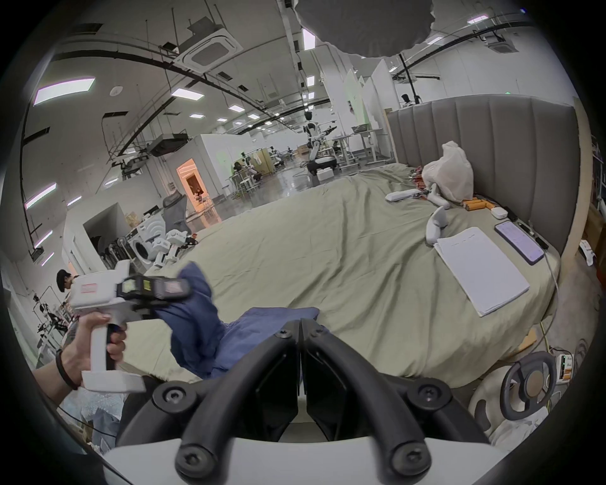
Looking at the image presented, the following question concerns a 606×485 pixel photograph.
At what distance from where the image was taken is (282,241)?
63.8 centimetres

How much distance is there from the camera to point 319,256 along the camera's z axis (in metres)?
0.487

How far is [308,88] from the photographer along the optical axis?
17.657 ft

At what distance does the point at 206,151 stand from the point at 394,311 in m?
7.681

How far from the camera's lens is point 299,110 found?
5.954m

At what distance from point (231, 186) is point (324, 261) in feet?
23.679

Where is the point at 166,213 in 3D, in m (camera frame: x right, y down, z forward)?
(-1.925, -0.416, 2.027)

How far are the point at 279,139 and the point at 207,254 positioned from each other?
7.244 meters

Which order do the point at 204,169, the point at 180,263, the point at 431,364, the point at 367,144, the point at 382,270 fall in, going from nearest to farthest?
the point at 431,364
the point at 382,270
the point at 180,263
the point at 367,144
the point at 204,169

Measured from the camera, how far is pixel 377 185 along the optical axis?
0.786 m

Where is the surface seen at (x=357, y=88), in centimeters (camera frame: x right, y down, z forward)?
(115.7, -328.7, 278.0)

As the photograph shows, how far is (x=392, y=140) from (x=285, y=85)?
292.68 inches

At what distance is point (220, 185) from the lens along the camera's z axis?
6.421m

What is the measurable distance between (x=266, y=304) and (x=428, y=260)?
378mm

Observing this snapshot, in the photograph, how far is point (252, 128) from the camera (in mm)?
6321

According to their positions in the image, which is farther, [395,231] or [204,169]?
[204,169]

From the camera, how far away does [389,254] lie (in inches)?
15.38

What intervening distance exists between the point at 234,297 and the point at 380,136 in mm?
4207

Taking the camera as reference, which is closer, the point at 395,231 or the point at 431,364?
the point at 431,364

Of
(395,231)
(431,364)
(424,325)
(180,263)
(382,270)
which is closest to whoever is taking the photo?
(431,364)

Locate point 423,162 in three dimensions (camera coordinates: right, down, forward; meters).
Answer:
(0.615, -0.412, 0.728)

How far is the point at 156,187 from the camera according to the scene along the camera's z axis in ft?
18.597

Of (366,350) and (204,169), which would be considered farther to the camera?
(204,169)
